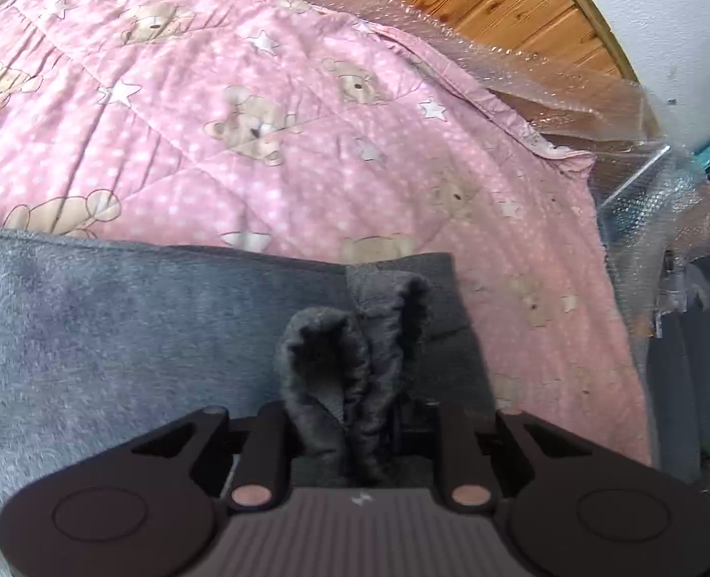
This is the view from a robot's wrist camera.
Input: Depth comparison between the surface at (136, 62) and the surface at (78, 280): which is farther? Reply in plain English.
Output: Comparing the surface at (136, 62) with the surface at (78, 280), the object at greater depth is the surface at (136, 62).
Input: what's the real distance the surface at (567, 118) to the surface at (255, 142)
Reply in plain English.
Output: Measured in 3D, the distance from the surface at (567, 118) to the surface at (255, 142) is 47.9 cm.
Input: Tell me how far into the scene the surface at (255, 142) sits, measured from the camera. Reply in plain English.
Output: The surface at (255, 142) appears at a camera distance of 19.4 cm.
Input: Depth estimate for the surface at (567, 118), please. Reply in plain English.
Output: In this image, the depth of the surface at (567, 118) is roughly 44.5 cm.
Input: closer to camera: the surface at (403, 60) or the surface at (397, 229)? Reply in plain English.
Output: Between the surface at (403, 60) and the surface at (397, 229), the one closer to the camera is the surface at (397, 229).
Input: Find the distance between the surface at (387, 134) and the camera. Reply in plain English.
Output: The surface at (387, 134) appears at a camera distance of 27.0 cm.
